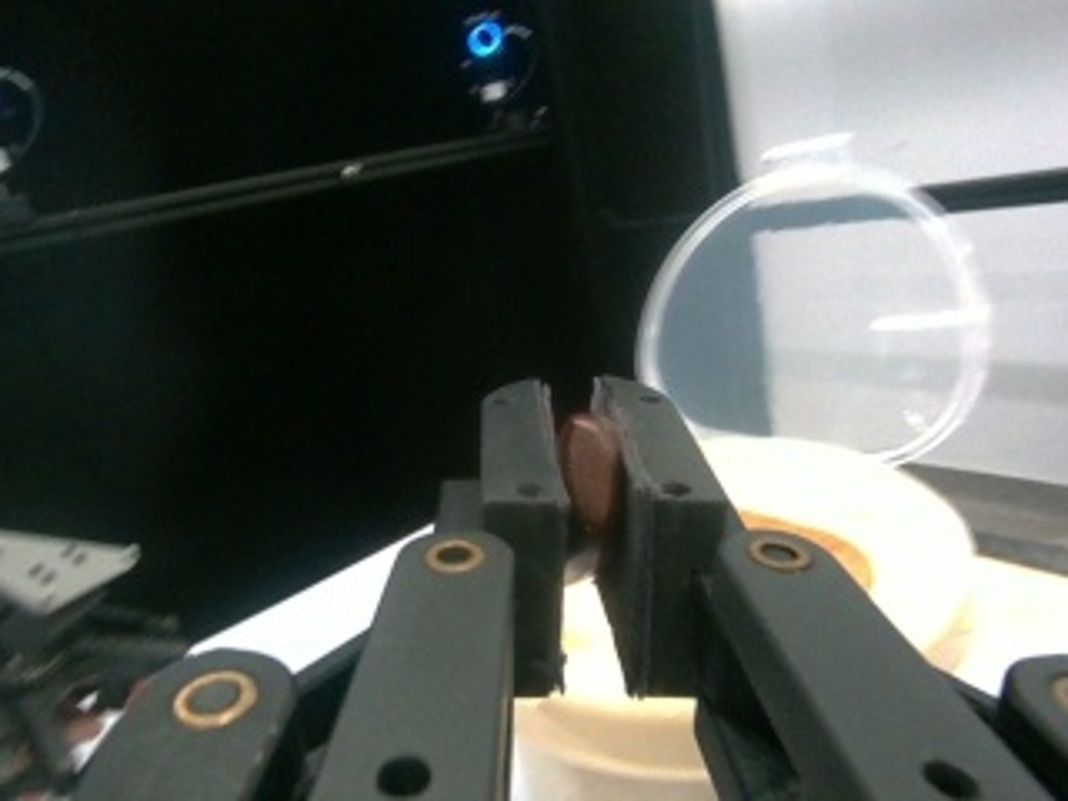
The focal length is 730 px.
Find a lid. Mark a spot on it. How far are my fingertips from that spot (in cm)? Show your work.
Where the fingertips would meet: pixel (563, 441), depth ≈ 11.2 cm
Lid: pixel (816, 342), depth ≈ 31.6 cm
Forward = object depth - fingertip depth = 31.6 - 11.2 = 20.4 cm
Right of the fingertips ≈ 12.7 cm
Down from the fingertips ≈ -3.2 cm
Straight-line distance = sqrt(forward^2 + right^2 + down^2) = sqrt(20.4^2 + 12.7^2 + (-3.2)^2) = 24.2 cm
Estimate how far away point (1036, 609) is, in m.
0.45
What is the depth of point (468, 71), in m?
1.43
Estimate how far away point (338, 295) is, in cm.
132.1
